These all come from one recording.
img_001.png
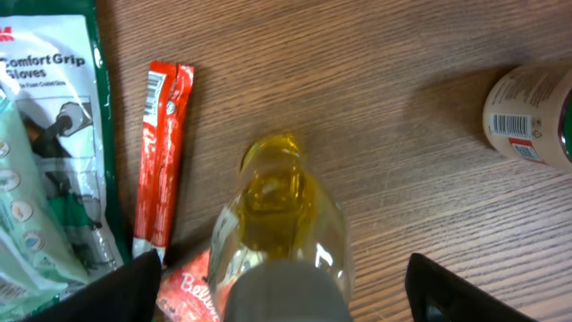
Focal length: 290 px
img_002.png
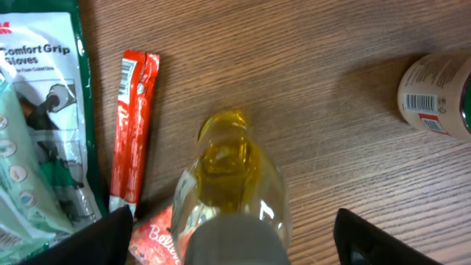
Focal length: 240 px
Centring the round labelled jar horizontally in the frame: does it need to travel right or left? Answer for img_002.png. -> left
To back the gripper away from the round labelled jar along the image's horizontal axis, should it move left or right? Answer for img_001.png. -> left
